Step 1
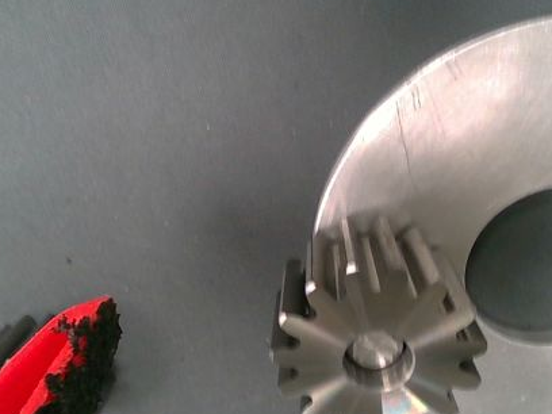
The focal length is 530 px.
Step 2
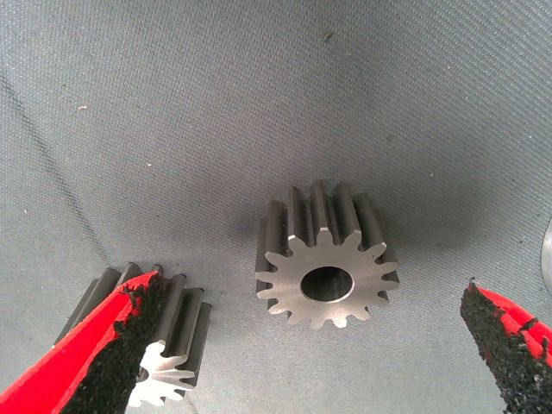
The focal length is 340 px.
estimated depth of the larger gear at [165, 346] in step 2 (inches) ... 4.4
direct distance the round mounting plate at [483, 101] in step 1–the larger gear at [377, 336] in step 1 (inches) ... 2.5
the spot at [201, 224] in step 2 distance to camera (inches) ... 4.6
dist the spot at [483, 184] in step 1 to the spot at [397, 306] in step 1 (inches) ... 1.8
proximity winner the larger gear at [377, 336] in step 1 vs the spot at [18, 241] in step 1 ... larger gear at [377, 336] in step 1
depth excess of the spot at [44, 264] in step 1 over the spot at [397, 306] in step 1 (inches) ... 1.8
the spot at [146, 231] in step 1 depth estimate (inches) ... 6.1
